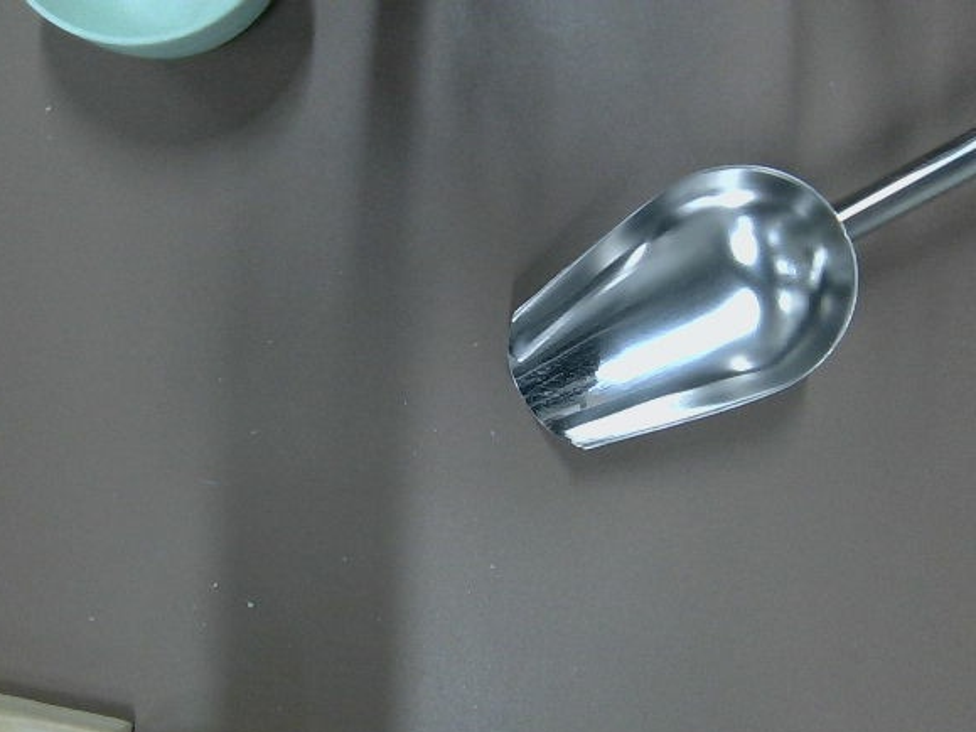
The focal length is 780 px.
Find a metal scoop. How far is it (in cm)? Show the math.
Location: (715, 296)
Edge pixels: (715, 168), (787, 384)
Apparent size = √((787 - 715)² + (384 - 168)²) = 228 px
Actual size ≈ 9.4 cm
Distance = focal length × actual size / apparent size = 780 × 9.4 / 228 = 32.2 cm
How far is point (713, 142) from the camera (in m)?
0.357
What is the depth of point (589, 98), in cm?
36.0
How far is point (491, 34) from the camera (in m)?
0.363
